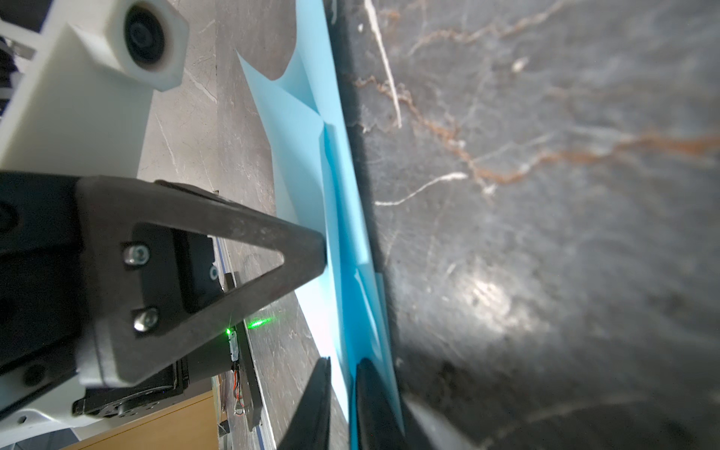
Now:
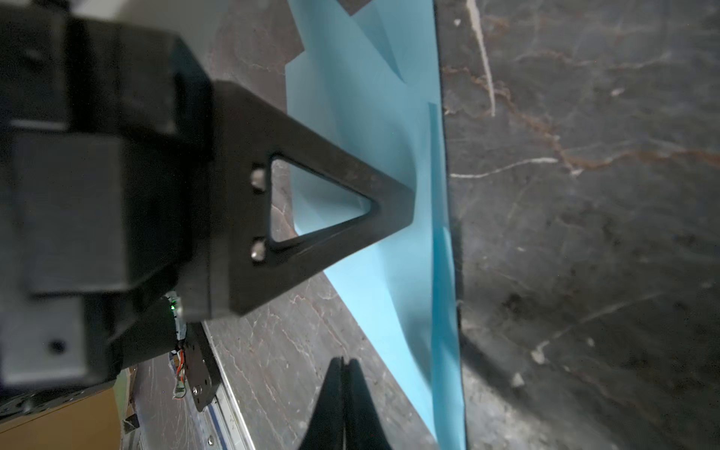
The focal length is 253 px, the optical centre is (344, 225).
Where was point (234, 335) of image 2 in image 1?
[264, 362]
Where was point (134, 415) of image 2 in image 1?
[226, 421]
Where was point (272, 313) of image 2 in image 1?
[280, 345]
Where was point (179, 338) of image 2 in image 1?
[233, 359]
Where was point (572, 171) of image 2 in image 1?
[484, 189]
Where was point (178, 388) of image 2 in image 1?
[237, 405]
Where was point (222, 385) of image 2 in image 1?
[263, 409]
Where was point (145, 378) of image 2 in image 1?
[229, 389]
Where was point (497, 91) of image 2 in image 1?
[400, 96]
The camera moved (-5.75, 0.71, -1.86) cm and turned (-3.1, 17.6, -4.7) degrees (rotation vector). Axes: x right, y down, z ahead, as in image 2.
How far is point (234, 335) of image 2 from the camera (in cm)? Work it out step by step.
Match in image 1: (264, 362)
Lens distortion: small, but non-square pixels can throw off triangulation
Estimated depth ≈ 23.7 cm
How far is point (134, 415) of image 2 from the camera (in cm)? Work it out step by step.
Match in image 1: (226, 421)
Lens distortion: small, but non-square pixels can throw off triangulation
Estimated depth ≈ 57.9 cm
